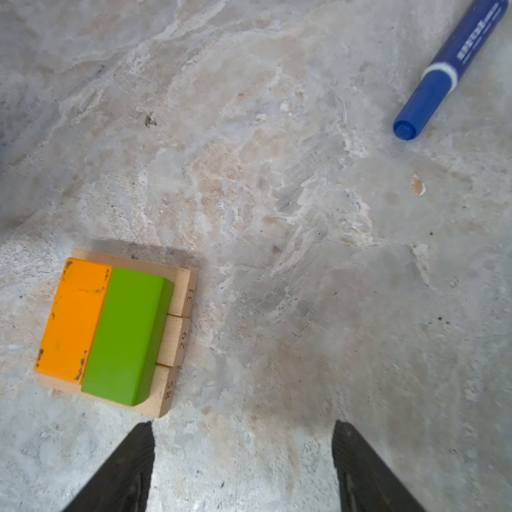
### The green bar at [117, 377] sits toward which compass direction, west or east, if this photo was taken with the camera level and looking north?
West.

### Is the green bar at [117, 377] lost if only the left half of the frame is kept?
No.

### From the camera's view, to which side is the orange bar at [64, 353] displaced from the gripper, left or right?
Left.

